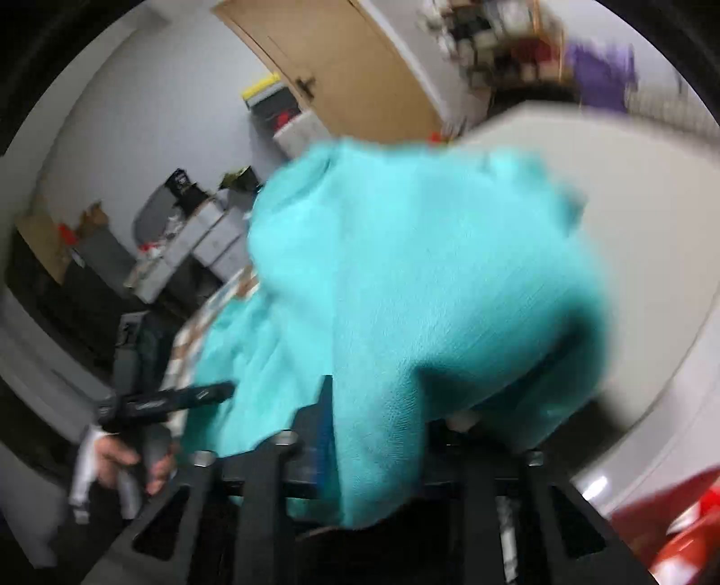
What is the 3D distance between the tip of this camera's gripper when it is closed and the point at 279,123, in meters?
1.71

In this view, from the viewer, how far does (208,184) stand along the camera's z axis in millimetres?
1645

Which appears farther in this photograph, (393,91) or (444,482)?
(393,91)

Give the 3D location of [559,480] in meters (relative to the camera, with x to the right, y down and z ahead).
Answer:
(0.053, 0.047, 0.052)

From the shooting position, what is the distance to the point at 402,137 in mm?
1808

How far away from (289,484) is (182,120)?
7.569 ft

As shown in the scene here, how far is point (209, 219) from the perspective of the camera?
4.716 feet

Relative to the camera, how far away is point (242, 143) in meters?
1.56

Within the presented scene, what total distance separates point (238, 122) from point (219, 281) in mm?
1173

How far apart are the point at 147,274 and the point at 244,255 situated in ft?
2.46

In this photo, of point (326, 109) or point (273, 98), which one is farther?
point (326, 109)

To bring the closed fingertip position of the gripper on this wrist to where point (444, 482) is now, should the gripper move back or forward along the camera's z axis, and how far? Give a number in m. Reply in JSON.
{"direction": "back", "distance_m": 0.067}

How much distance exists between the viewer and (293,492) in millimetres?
64

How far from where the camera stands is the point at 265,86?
111.8 centimetres

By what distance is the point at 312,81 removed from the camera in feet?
4.70

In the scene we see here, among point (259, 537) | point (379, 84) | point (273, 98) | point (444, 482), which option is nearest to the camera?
point (259, 537)

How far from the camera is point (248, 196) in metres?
1.69

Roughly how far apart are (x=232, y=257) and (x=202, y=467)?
5.886 feet

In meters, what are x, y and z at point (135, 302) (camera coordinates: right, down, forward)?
(-1.702, -0.070, 1.507)

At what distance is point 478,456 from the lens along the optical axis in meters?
0.07

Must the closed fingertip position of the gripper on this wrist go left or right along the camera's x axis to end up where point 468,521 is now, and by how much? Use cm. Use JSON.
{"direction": "right", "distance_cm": 2.1}

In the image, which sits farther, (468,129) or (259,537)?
(468,129)

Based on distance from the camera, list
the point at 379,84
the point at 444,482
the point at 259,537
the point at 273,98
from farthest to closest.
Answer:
the point at 379,84, the point at 273,98, the point at 444,482, the point at 259,537

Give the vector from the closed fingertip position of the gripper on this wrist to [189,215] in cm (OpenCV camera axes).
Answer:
(-113.6, -65.5, 130.1)

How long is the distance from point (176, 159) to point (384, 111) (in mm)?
1596

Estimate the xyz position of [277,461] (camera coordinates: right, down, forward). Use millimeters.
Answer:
(-25, 42, 67)

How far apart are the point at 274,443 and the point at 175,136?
229.8 centimetres
